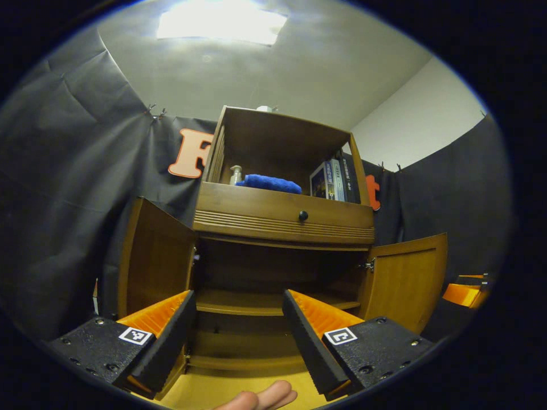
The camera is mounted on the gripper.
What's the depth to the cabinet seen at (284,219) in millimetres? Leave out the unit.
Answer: 471
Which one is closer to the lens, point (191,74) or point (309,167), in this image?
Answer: point (309,167)
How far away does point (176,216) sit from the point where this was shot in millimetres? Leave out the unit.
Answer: 742
